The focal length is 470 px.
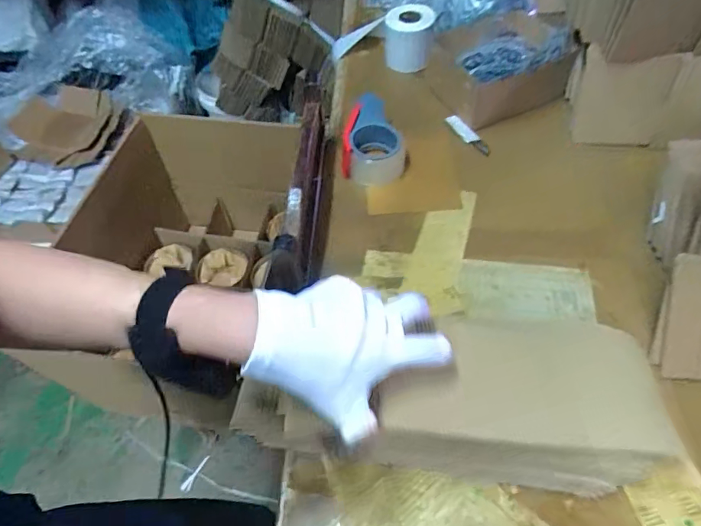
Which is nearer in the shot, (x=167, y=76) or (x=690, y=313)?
(x=690, y=313)

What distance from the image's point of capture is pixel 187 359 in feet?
1.090

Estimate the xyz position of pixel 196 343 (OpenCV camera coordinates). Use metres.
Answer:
(-0.105, 0.055, 0.317)

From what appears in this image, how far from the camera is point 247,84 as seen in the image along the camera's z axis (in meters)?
1.434

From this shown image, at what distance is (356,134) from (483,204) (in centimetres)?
23.1

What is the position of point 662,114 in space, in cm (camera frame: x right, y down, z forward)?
(46.7, -22.3, 69.7)

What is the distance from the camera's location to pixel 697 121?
0.678 m

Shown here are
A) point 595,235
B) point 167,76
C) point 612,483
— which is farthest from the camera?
point 167,76

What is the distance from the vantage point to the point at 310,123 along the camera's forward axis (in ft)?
2.260

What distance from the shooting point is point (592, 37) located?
0.699 metres

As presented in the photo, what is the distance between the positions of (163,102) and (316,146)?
114.3 centimetres

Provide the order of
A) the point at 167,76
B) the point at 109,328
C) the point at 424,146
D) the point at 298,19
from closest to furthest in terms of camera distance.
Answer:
the point at 109,328 → the point at 424,146 → the point at 298,19 → the point at 167,76

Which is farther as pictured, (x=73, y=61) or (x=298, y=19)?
(x=73, y=61)

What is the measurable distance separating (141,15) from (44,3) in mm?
445

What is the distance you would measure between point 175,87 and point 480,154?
3.944 feet

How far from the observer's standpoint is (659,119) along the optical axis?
0.700m

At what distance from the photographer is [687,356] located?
514 mm

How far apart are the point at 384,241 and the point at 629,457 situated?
38.1cm

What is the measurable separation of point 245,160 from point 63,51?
4.194 ft

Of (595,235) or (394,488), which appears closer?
(394,488)

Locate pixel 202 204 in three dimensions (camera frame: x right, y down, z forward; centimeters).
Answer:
(-36.1, -14.3, 113.8)

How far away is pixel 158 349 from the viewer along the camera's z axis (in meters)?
0.325

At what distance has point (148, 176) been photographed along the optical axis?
3.090ft
